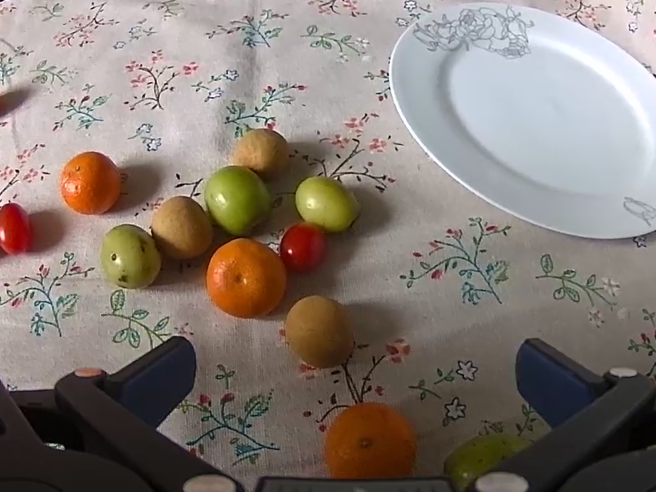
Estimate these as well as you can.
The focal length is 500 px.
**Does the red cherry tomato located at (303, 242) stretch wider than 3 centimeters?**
no

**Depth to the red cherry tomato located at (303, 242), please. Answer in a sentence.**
The depth of the red cherry tomato located at (303, 242) is 21.1 centimeters.

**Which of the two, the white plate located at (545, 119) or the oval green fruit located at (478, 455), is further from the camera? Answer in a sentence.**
Of the white plate located at (545, 119) and the oval green fruit located at (478, 455), the one sitting further away is the white plate.

